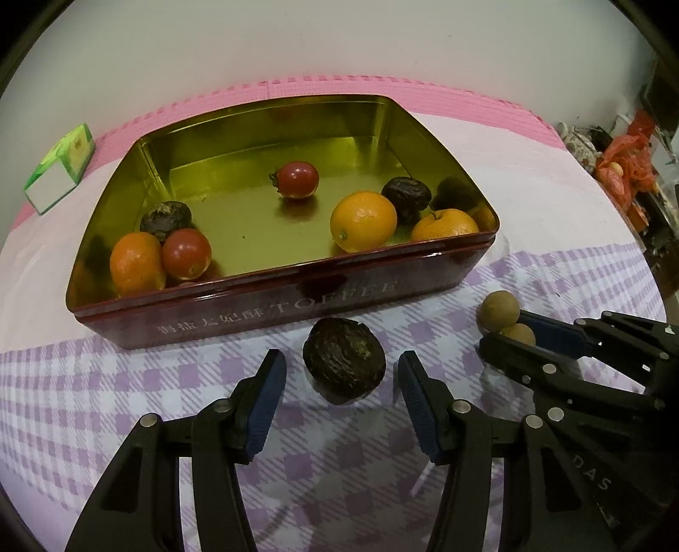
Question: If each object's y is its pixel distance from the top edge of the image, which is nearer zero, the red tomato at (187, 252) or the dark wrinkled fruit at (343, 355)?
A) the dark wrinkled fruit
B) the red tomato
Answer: B)

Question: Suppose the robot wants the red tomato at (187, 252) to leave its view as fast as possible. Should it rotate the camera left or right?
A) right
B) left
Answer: A)

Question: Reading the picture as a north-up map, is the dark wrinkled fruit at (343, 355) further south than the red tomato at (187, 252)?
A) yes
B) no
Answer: A)

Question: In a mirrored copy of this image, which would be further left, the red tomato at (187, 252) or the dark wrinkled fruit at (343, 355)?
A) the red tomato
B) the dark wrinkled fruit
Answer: B)

